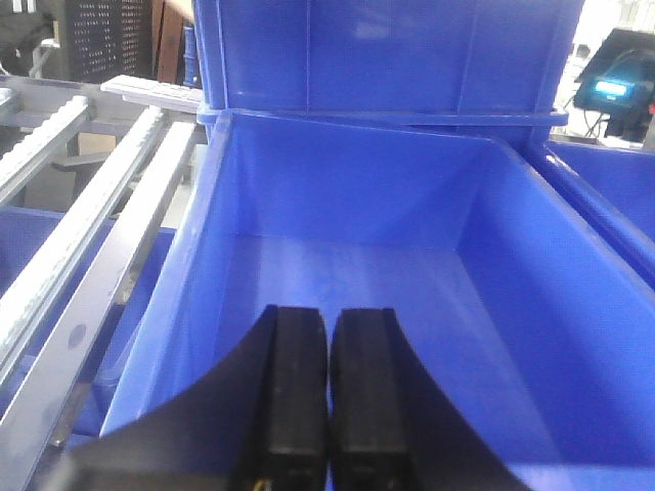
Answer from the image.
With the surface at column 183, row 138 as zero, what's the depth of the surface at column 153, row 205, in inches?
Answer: -7.9
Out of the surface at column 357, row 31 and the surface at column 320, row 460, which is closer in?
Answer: surface at column 320, row 460
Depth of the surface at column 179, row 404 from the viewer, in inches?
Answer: 3.0
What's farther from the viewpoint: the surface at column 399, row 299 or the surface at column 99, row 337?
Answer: surface at column 399, row 299
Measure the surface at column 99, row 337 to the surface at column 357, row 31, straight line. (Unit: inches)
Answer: 16.6
